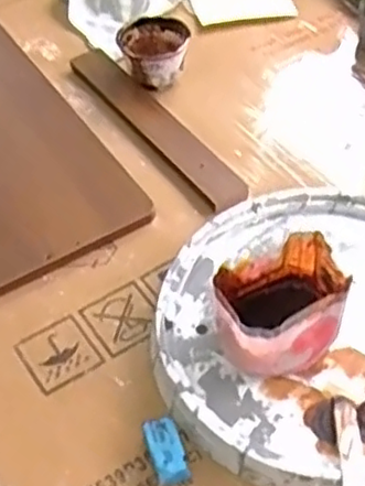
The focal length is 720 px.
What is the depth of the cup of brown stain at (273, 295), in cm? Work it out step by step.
Edges: (296, 231), (296, 373)
Physical size: about 11.7 cm
Size in pixels = 373 - 231 = 142 px
Distance = focal length * physical size / size in pixels = 720 * 11.7 / 142 = 59.3 cm
